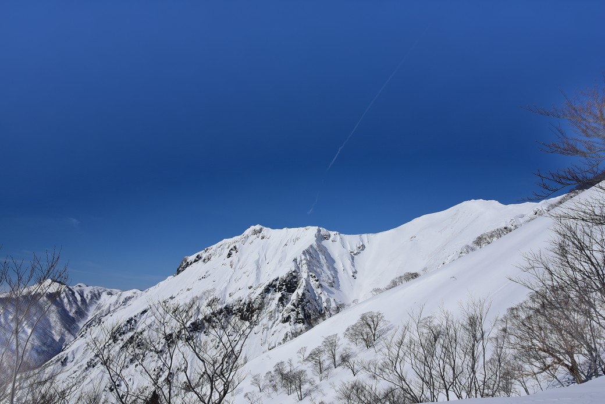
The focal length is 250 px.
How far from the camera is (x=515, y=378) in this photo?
11.6 metres

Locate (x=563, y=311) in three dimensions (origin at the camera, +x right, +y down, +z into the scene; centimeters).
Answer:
(1045, 436, 1005)

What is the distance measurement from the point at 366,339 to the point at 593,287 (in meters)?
37.3

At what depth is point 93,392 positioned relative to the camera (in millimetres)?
16391

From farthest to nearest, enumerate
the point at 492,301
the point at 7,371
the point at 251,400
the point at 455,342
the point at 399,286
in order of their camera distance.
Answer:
the point at 399,286
the point at 251,400
the point at 492,301
the point at 455,342
the point at 7,371

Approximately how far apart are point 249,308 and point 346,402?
2383cm

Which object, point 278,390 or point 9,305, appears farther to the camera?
point 278,390

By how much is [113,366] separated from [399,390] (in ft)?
70.2

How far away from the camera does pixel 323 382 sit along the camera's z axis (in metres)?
36.0

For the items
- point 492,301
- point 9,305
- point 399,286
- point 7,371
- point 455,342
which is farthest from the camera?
point 399,286

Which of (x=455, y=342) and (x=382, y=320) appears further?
(x=382, y=320)

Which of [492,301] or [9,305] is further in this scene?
[492,301]

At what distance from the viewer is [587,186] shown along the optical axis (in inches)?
238

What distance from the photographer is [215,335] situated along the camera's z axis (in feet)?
30.5

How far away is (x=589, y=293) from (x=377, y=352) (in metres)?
30.5

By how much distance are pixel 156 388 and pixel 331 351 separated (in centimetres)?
3842

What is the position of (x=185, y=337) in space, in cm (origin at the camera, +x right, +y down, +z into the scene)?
(-411, 477, 886)

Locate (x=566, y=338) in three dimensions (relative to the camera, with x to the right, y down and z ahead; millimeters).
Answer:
(10880, 5614, 10344)

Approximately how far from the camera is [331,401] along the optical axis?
28.6m

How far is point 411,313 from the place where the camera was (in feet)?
136

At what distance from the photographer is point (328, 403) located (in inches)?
1120

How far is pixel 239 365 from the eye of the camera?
30.4 feet

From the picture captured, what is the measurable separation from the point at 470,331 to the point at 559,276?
6.34 metres
